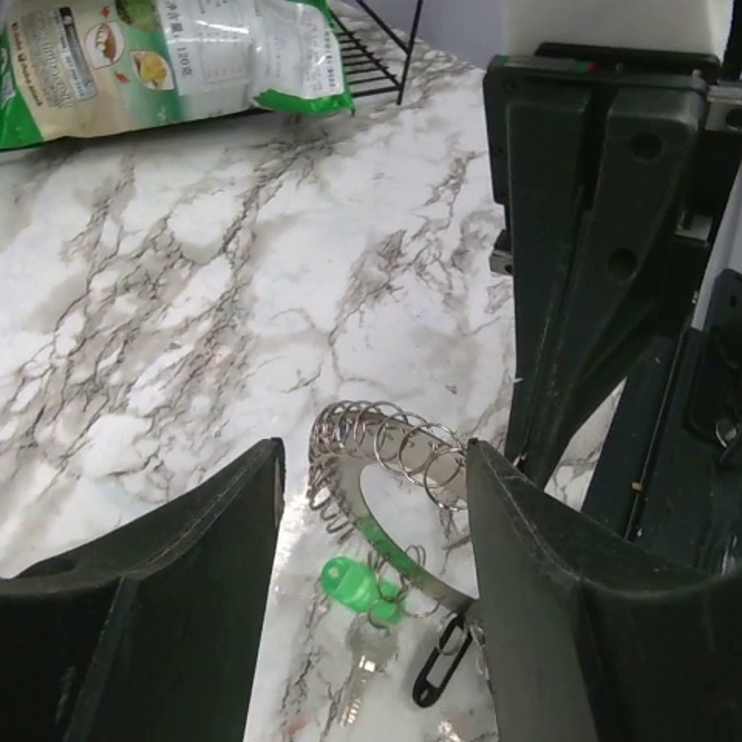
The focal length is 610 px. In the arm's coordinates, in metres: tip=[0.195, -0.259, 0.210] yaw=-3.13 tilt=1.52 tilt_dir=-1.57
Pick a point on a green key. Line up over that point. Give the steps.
Green key: at (350, 585)
Going straight down, the gripper lands at: (311, 645)
Error right in the image ≈ 0.017 m
Error up in the image ≈ 0.030 m
Image right, in the arm's axes = (cos(yaw), sin(yaw)) = (cos(-3.13), sin(-3.13)) = (-1.000, -0.012)
Image up, in the arm's axes = (-sin(yaw), cos(yaw)) = (0.012, -1.000)
Move = error right × image right + error up × image up = 0.017 × (-1.000, -0.012) + 0.030 × (0.012, -1.000) = (-0.017, -0.030) m
New position = tip + move = (0.195, -0.259) + (-0.017, -0.030) = (0.178, -0.289) m
Distance to move = √((-0.017)² + (-0.030)²) = 0.034 m
Lined up before the move (within 0.02 m)? 0.034 ≥ 0.02, so no
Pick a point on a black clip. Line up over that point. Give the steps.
Black clip: at (439, 665)
Going straight down, the gripper lands at: (311, 645)
Error right in the image ≈ 0.067 m
Error up in the image ≈ -0.007 m
Image right, in the arm's axes = (cos(yaw), sin(yaw)) = (cos(-3.13), sin(-3.13)) = (-1.000, -0.012)
Image up, in the arm's axes = (-sin(yaw), cos(yaw)) = (0.012, -1.000)
Move = error right × image right + error up × image up = 0.067 × (-1.000, -0.012) + (-0.007) × (0.012, -1.000) = (-0.067, 0.006) m
New position = tip + move = (0.195, -0.259) + (-0.067, 0.006) = (0.128, -0.253) m
Distance to move = √((-0.067)² + 0.006²) = 0.067 m
Lined up before the move (within 0.02 m)? 0.067 ≥ 0.02, so no
